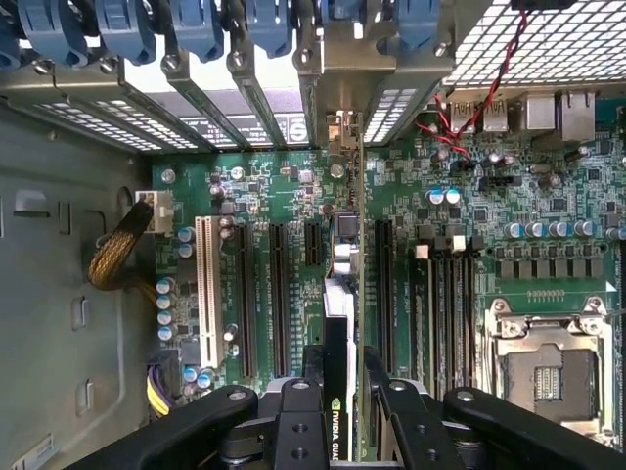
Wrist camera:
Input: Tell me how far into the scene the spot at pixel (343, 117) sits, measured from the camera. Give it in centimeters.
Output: 15.8 centimeters.
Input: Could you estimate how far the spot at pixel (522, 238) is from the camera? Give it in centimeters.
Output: 22.4 centimeters.
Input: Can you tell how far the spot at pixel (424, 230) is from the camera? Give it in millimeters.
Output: 221 millimeters.
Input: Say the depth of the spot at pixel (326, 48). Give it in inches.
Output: 4.5 inches.
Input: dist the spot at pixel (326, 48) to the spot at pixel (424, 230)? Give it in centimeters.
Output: 13.2 centimeters.
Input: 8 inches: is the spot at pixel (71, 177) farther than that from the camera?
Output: No.
